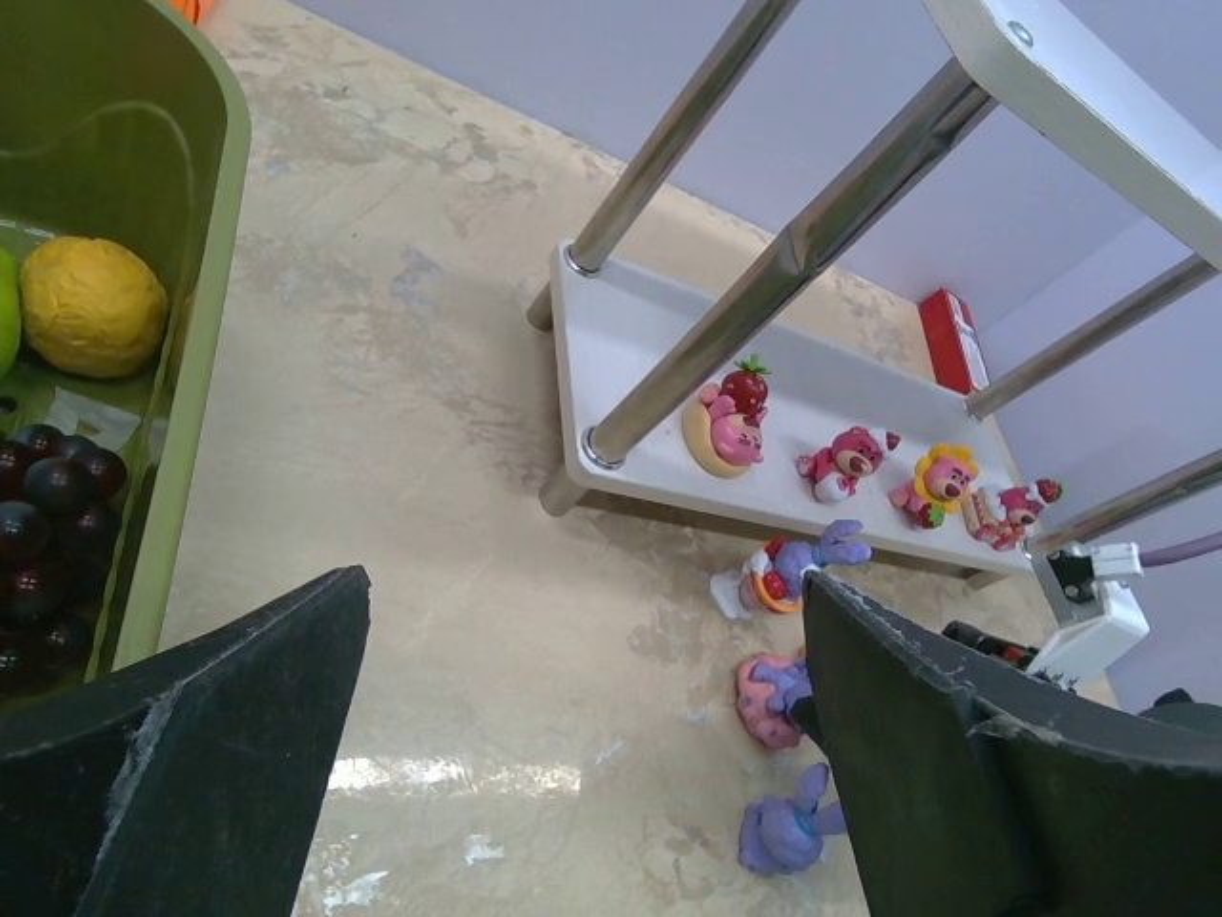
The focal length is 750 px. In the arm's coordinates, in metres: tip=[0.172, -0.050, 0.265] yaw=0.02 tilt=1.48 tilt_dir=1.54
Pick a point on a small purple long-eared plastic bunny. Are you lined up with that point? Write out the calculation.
Small purple long-eared plastic bunny: at (783, 831)
Spot straight below the gripper: (301, 813)
Gap right in the picture: about 0.246 m
Gap up in the picture: about 0.007 m (as if seen from straight overhead; perspective puts the point's pixel below the landing spot)
Picture right, in the arm's axes = (cos(yaw), sin(yaw)) = (cos(0.02), sin(0.02)) = (1.000, 0.020)
Picture up, in the arm's axes = (-sin(yaw), cos(yaw)) = (-0.020, 1.000)
Move = gap right * picture right + gap up * picture up = 0.246 * (1.000, 0.020) + 0.007 * (-0.020, 1.000) = (0.246, 0.012) m
Goal = tip + move = (0.172, -0.050) + (0.246, 0.012) = (0.418, -0.038) m
Distance to move = sqrt(0.246^2 + 0.012^2) = 0.246 m
Lined up (within 0.02 m)? 0.246 >= 0.02, so no
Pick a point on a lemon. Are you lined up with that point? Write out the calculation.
Lemon: at (96, 306)
Spot straight below the gripper: (301, 813)
Gap right in the picture: about -0.143 m
Gap up in the picture: about 0.173 m
Picture right, in the arm's axes = (cos(yaw), sin(yaw)) = (cos(0.02), sin(0.02)) = (1.000, 0.020)
Picture up, in the arm's axes = (-sin(yaw), cos(yaw)) = (-0.020, 1.000)
Move = gap right * picture right + gap up * picture up = -0.143 * (1.000, 0.020) + 0.173 * (-0.020, 1.000) = (-0.146, 0.170) m
Goal = tip + move = (0.172, -0.050) + (-0.146, 0.170) = (0.026, 0.120) m
Distance to move = sqrt((-0.146)^2 + 0.170^2) = 0.224 m
Lined up (within 0.02 m)? 0.224 >= 0.02, so no
